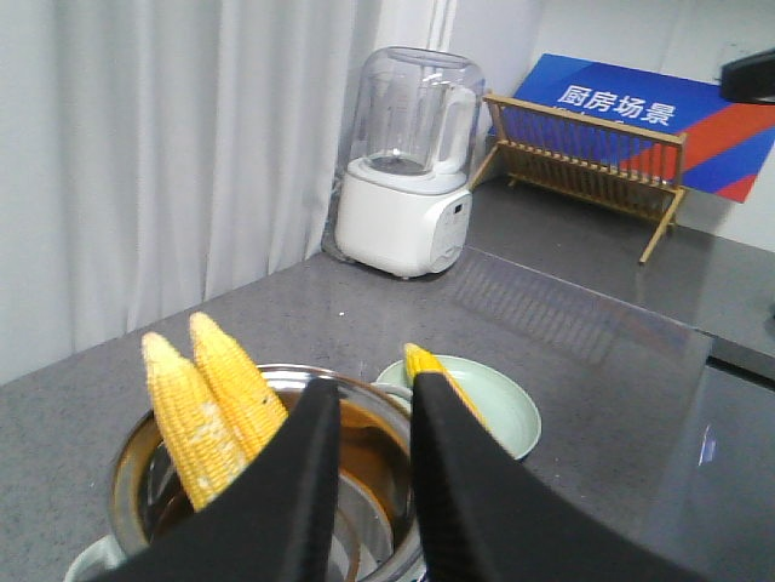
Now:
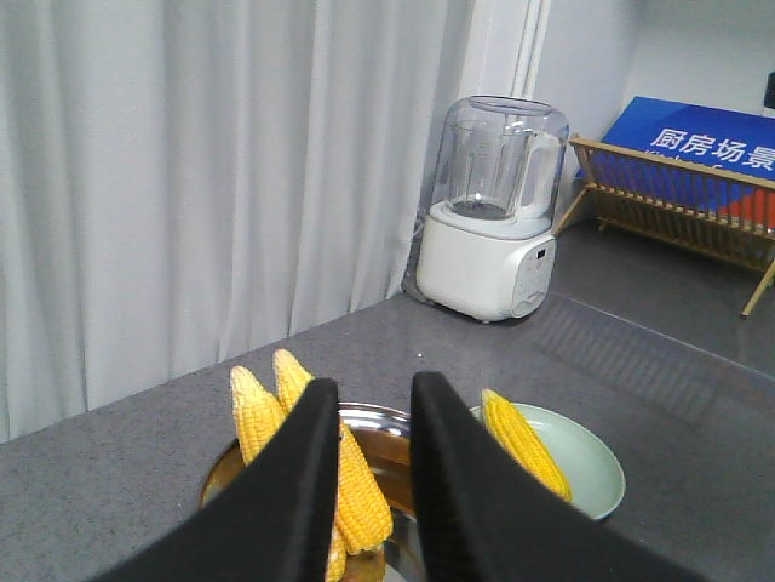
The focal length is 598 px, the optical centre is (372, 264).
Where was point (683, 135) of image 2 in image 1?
[588, 92]
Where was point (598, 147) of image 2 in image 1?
[510, 103]
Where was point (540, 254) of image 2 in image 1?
[457, 208]
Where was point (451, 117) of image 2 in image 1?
[368, 68]
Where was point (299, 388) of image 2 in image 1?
[220, 354]
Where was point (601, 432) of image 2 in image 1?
[516, 378]
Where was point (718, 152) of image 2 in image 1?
[619, 108]
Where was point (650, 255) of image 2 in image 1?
[557, 208]
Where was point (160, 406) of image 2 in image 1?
[65, 381]
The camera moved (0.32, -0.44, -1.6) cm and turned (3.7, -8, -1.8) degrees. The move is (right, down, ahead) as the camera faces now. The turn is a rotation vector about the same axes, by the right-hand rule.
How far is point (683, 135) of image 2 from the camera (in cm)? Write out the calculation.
Same point in image 1: (588, 92)
Lens distortion: small
Without the rotation = (588, 92) rotated by (-3.7, 8, 1.8) degrees = (689, 132)
Parallax in x = 689 − 683 = 6 px, too small to triangulate
Depth ≈ 144.0 cm
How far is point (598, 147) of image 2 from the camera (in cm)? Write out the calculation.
Same point in image 1: (510, 103)
Lens distortion: small
Without the rotation = (510, 103) rotated by (-3.7, 8, 1.8) degrees = (603, 144)
Parallax in x = 603 − 598 = 5 px, too small to triangulate
Depth ≈ 129.0 cm
